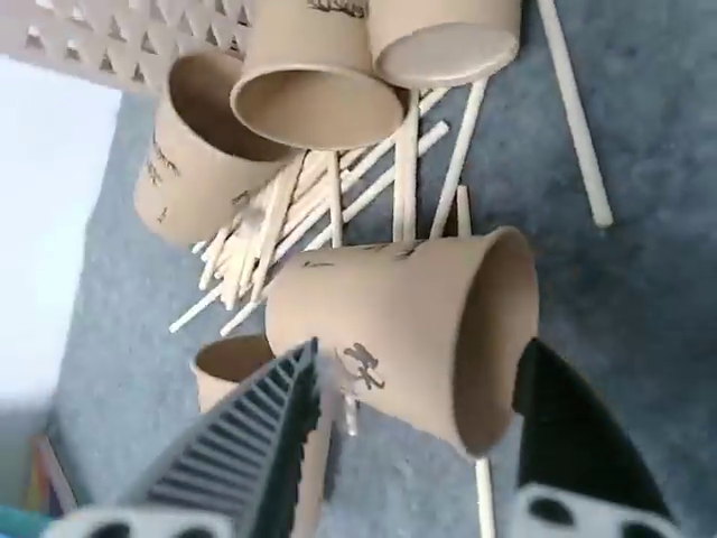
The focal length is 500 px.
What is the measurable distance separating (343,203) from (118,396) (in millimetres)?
292

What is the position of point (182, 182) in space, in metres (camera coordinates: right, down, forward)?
(-0.088, -0.045, 0.256)

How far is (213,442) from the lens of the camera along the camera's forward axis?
9.3cm

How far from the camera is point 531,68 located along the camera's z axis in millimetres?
207

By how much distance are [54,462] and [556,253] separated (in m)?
0.548

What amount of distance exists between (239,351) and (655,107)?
212 mm

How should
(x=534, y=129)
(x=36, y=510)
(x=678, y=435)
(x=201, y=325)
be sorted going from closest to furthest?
(x=678, y=435)
(x=534, y=129)
(x=201, y=325)
(x=36, y=510)

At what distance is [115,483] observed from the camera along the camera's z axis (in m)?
0.430

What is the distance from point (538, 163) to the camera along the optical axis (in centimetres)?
20.4

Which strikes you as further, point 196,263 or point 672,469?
point 196,263

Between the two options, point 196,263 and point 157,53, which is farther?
point 196,263

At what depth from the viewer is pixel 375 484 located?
0.816 ft

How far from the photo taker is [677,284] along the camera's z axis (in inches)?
6.79

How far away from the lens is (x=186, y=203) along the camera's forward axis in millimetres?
270

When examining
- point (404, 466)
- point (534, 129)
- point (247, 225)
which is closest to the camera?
point (534, 129)

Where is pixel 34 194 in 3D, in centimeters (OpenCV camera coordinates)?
(-29.0, -6.9, 45.7)

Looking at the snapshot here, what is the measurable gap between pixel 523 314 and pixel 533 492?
107 millimetres

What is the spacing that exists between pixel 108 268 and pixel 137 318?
0.069 meters

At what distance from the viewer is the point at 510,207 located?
21.1 cm

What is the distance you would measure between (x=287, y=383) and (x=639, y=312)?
0.133 metres

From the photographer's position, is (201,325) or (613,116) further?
(201,325)

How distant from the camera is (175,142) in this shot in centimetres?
23.7

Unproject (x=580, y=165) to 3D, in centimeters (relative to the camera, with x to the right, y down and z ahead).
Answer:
(8.4, -3.9, 19.0)
